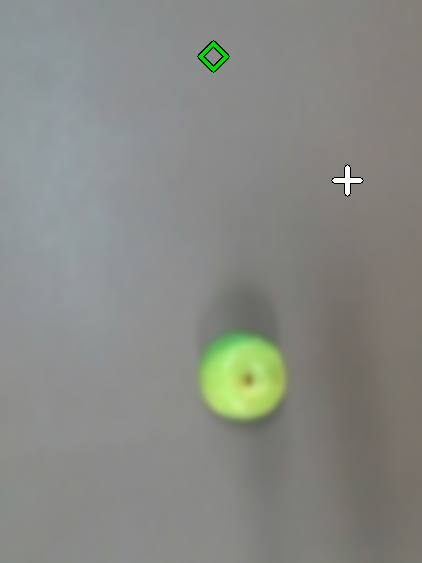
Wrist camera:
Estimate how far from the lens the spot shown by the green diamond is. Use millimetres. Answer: 627 mm.
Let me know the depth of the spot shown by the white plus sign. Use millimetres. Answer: 645 mm.
